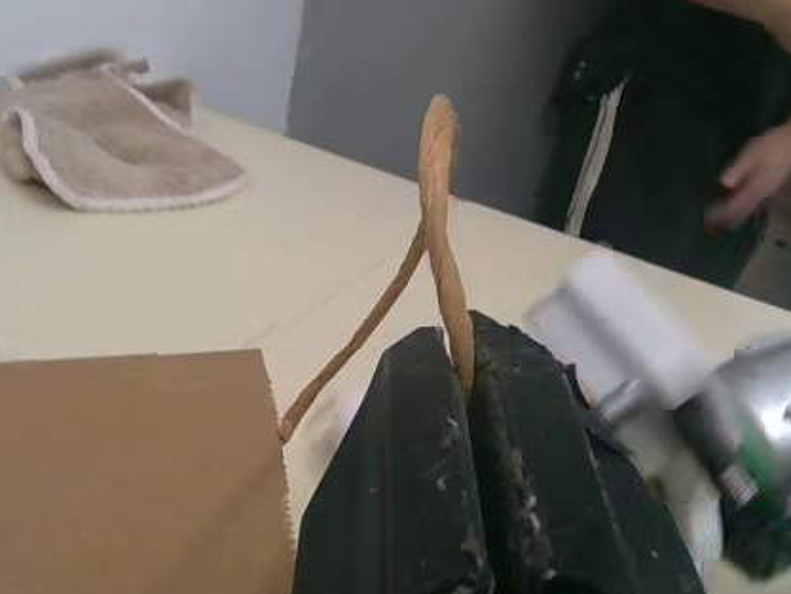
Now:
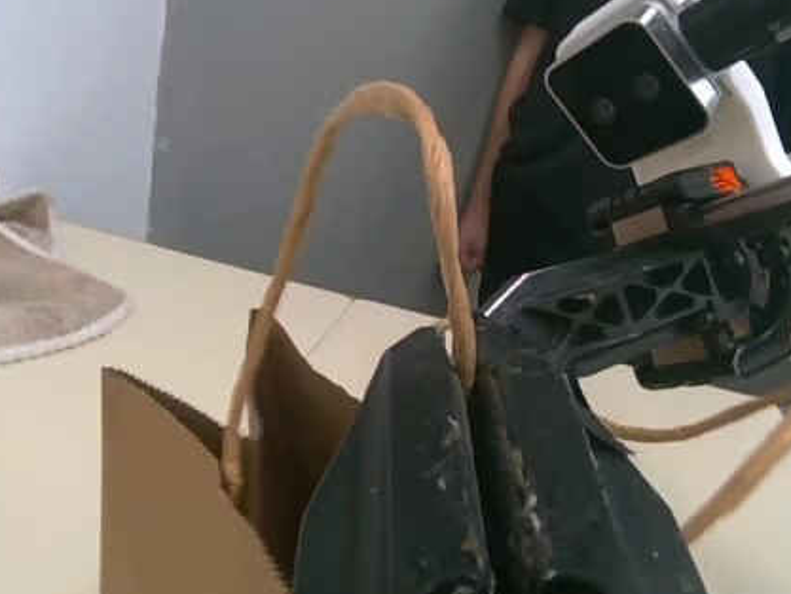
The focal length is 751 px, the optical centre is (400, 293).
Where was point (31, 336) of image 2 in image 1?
[159, 192]
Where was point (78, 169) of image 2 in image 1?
[225, 66]
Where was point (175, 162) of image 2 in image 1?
[314, 68]
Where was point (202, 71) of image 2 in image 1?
out of view
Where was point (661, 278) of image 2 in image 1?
moved
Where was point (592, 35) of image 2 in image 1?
moved
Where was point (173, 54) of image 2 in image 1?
out of view
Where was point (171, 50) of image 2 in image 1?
out of view
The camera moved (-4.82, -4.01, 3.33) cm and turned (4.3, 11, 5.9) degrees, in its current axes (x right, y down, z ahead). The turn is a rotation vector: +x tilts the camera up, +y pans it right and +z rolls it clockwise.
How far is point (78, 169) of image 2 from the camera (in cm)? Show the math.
In image 1: (225, 66)
Lens distortion: small
Corrected for the turn = (225, 66) rotated by (-4.3, -11, -5.9) degrees = (48, 141)
Parallax in x = 48 − 78 = -30 px
Pixels from centre = 48 − 400 = -352 px
Depth = (focal length × move right − pixels from centre × move ahead) / parallax = (751 × (-4.82) − (-352) × 3.33) / (-30) = (-3619.82 − (-1172.16)) / (-30) = -2447.66 / (-30) = 81.6 cm
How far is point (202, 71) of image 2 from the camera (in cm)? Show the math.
In image 1: out of view, so can't triangulate
Estimated depth ≈ 91.2 cm
